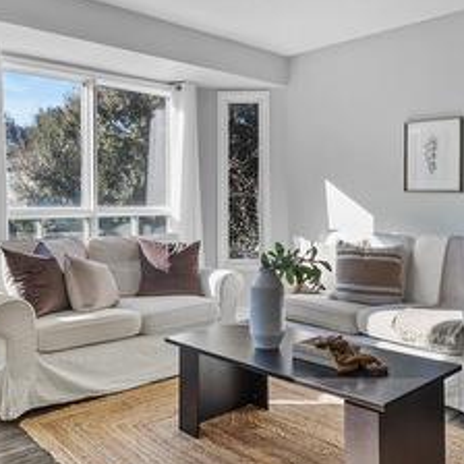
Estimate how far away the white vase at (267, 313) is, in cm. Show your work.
Edges: (267, 267), (267, 350)
Physical size: about 39.9 cm
Size in the image = 350 - 267 = 83 px
Focal length: about 540 px
Depth = focal length * physical size / size in the image = 540 * 39.9 / 83 = 259.6 cm
